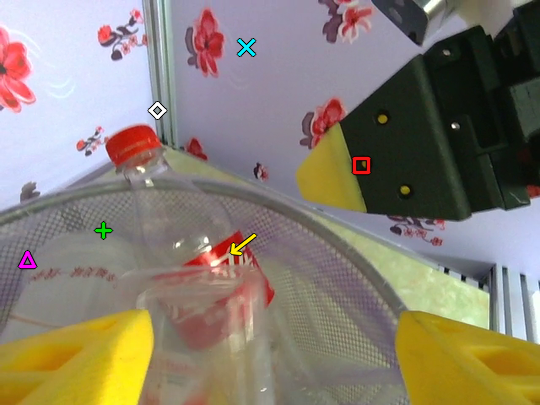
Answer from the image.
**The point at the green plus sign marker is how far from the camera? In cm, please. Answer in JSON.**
{"answer_cm": 20.2}

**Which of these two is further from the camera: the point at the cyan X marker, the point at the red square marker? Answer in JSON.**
{"answer": "point at the cyan X marker"}

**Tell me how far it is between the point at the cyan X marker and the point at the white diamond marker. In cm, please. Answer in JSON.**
{"answer_cm": 26.2}

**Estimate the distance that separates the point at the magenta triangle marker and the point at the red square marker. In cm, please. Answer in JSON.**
{"answer_cm": 18.9}

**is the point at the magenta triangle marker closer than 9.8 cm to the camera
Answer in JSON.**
{"answer": false}

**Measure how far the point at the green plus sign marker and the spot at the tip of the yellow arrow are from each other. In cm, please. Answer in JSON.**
{"answer_cm": 8.3}

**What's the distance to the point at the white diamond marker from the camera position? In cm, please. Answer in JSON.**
{"answer_cm": 73.0}

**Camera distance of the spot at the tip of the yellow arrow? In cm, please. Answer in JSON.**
{"answer_cm": 18.7}

